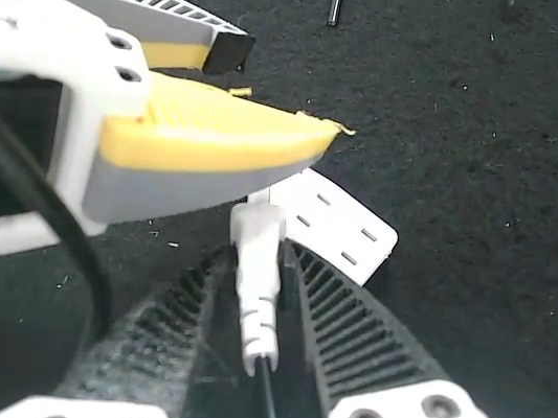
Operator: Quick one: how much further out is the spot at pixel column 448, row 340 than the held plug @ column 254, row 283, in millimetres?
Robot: ~52 millimetres
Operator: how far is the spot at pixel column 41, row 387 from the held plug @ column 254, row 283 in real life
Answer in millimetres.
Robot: ~99 millimetres
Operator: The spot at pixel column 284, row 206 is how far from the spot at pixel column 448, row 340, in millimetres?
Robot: ~77 millimetres
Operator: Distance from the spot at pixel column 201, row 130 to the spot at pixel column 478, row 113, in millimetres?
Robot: ~163 millimetres
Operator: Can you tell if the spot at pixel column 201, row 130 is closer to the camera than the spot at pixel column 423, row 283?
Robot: yes
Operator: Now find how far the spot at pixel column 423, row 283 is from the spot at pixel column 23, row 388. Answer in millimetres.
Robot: ~148 millimetres
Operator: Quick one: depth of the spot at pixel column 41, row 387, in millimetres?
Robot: ~169 millimetres
